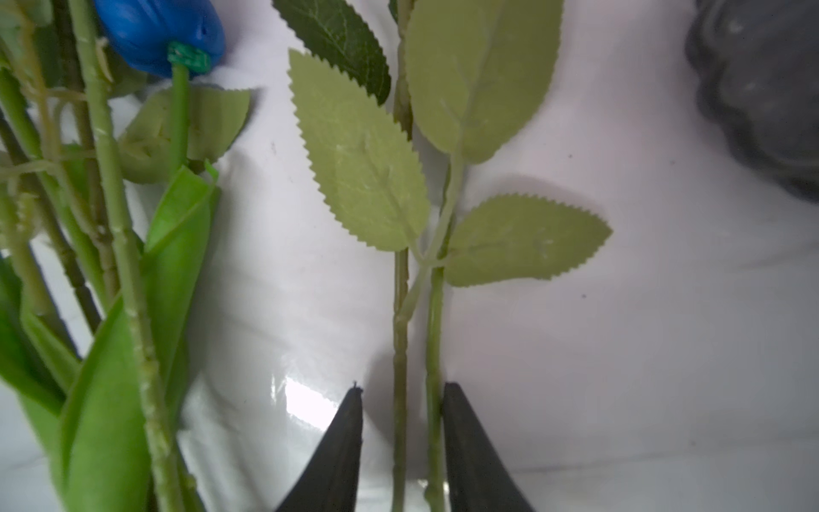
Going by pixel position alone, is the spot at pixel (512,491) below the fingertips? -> Yes.
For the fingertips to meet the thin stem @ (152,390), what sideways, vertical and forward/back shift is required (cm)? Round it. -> Left 7 cm; up 2 cm; back 1 cm.
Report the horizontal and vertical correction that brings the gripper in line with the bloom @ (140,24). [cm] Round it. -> Left 8 cm; up 11 cm.
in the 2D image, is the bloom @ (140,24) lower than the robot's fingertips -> No.
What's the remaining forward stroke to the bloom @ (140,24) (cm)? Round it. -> 4 cm.
